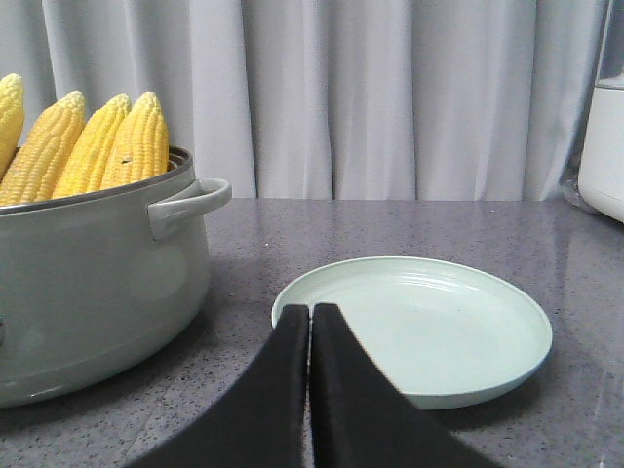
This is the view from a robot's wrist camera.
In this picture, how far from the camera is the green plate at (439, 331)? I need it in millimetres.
That's 367 millimetres.

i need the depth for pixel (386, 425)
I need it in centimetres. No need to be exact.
Roughly 7 centimetres.

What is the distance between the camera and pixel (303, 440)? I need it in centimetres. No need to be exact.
It's 9 centimetres away.

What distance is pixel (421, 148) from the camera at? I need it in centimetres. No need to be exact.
Depth: 73 centimetres.

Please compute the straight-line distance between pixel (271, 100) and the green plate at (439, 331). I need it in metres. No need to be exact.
Roughly 0.48 metres.

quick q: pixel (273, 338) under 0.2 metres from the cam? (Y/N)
Y

